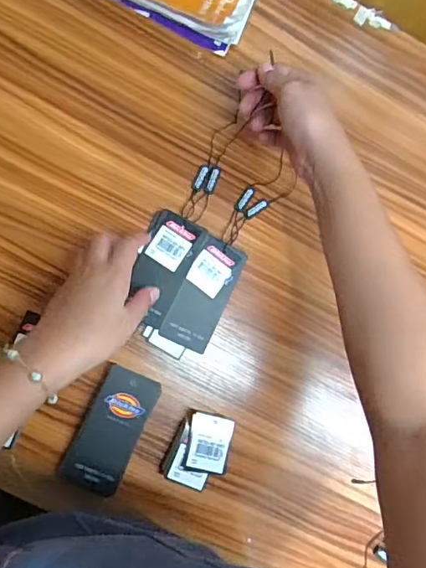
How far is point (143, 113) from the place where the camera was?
0.496 m

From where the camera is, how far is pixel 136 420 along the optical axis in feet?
1.469

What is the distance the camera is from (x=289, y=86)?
40.9 centimetres

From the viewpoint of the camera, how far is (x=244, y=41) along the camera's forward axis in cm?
52.4

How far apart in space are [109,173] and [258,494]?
34.9 centimetres

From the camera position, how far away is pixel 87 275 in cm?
40.2

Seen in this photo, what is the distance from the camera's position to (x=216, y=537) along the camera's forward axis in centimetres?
46.5

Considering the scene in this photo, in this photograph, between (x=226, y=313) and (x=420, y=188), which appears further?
(x=420, y=188)

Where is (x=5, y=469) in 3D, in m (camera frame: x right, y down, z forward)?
(-0.187, 0.167, 0.439)

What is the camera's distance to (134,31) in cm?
50.0

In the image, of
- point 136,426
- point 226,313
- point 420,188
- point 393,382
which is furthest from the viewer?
point 420,188

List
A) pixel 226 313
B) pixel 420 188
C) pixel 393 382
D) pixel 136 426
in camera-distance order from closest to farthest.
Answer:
1. pixel 393 382
2. pixel 136 426
3. pixel 226 313
4. pixel 420 188

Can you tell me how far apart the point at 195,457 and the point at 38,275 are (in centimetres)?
22.5

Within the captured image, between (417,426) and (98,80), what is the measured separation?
0.417m

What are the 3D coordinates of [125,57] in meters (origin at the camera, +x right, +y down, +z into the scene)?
(-0.087, -0.226, 0.497)

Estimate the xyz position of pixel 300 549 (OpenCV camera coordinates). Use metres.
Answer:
(0.085, 0.260, 0.481)

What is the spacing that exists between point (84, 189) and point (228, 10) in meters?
0.231

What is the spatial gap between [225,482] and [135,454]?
9.2 centimetres

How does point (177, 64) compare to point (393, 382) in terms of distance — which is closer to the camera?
point (393, 382)

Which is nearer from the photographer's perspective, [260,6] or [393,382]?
[393,382]

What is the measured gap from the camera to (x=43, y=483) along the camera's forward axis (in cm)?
45.5

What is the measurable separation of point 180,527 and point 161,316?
0.659 feet

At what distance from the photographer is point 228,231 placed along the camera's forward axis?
501 mm
